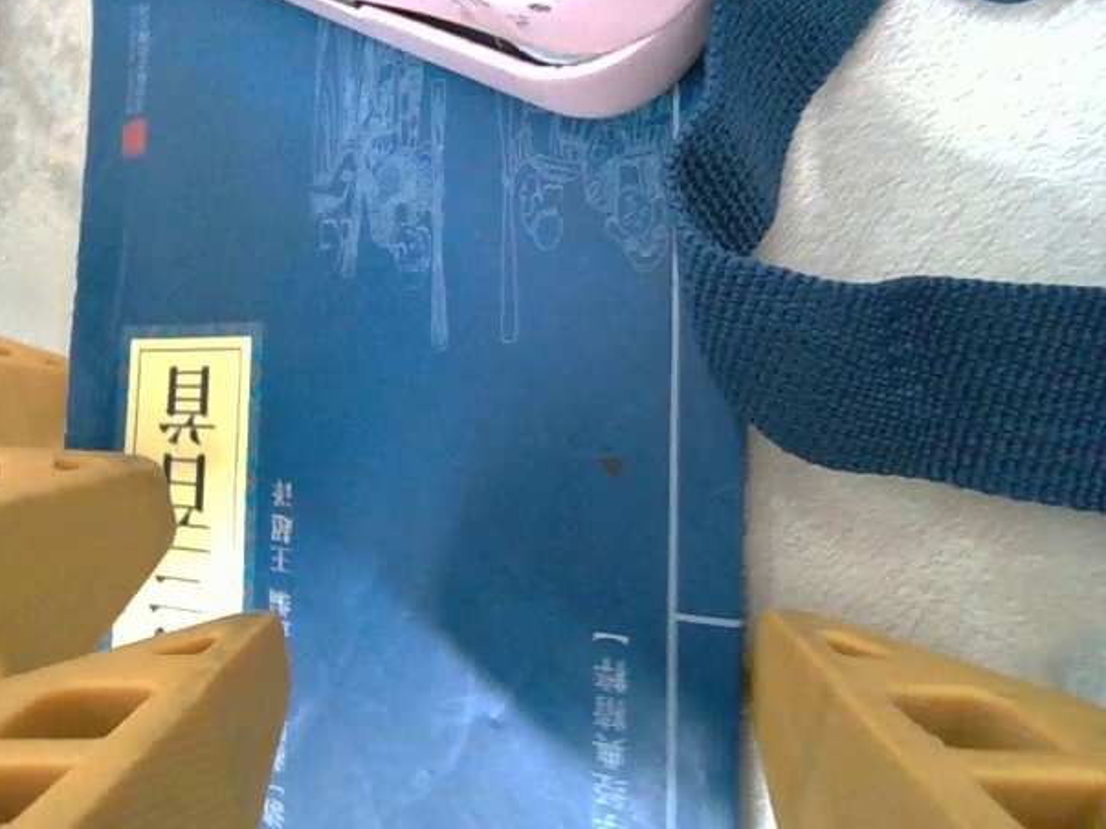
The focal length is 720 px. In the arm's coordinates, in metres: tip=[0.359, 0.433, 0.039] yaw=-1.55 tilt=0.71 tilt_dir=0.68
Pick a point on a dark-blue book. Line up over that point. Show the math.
Dark-blue book: pixel (378, 310)
Going straight down, the gripper lands at: (561, 641)
Offset right in the picture: about -0.030 m
Offset up in the picture: about 0.051 m
Picture right, in the arm's axes = (cos(yaw), sin(yaw)) = (cos(-1.55), sin(-1.55)) = (0.021, -1.000)
Picture up, in the arm's axes = (-sin(yaw), cos(yaw)) = (1.000, 0.021)
Move = offset right * picture right + offset up * picture up = -0.030 * (0.021, -1.000) + 0.051 * (1.000, 0.021) = (0.050, 0.031) m
Target = tip + move = (0.359, 0.433) + (0.050, 0.031) = (0.409, 0.464) m
Length of the move = sqrt(0.050^2 + 0.031^2) = 0.059 m
Lined up to begin with (within 0.02 m)? 0.059 >= 0.02, so no
